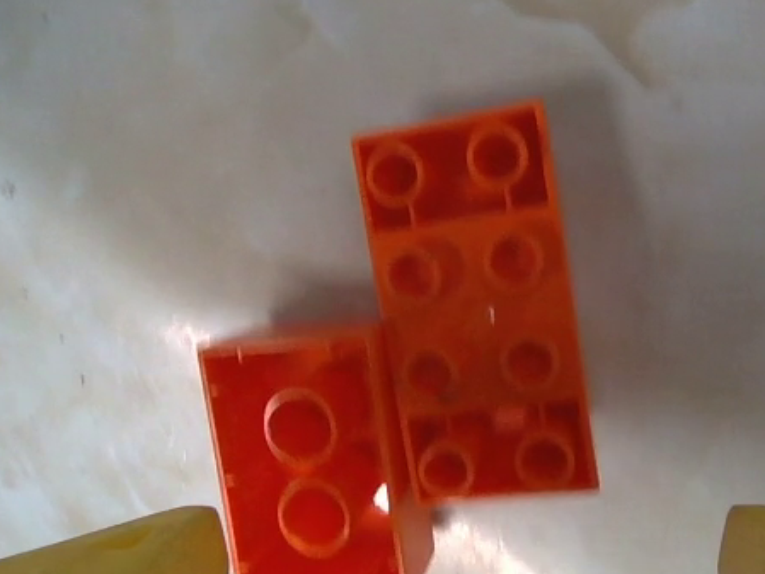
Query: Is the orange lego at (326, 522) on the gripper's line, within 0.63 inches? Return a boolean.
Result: false
